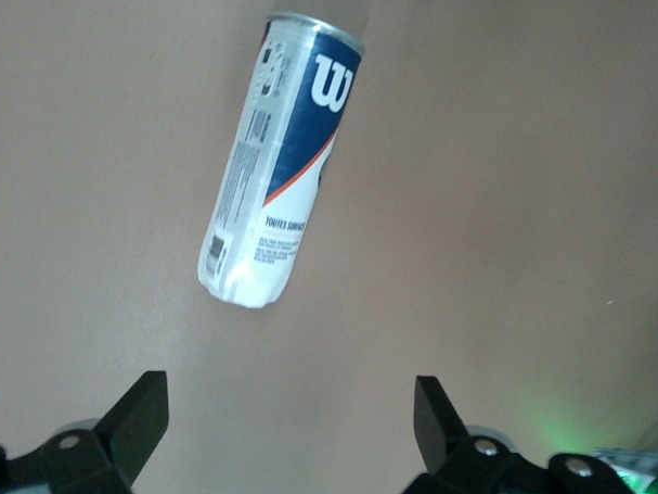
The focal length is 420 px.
From the hand's current position, the can at 276,162 is to the left.
Depth-wise, along the approach, the can at 276,162 lies in front of the fingers by 14 cm.
In this camera frame, the fingers aim at the can at 276,162 once they move up.
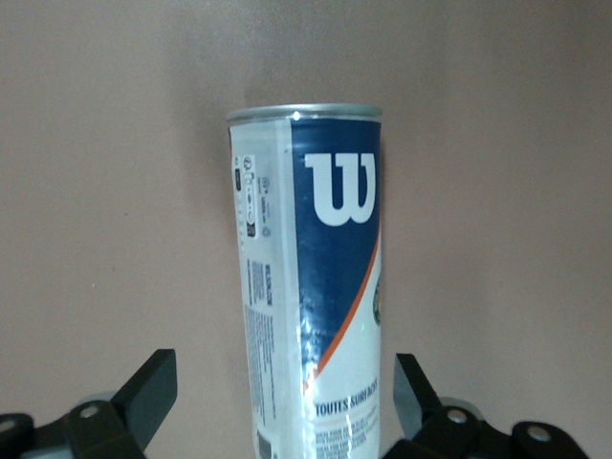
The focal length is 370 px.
From the hand's current position, the can at 312,276 is to the right.
In this camera frame, the fingers aim at the can at 312,276 once they move up.
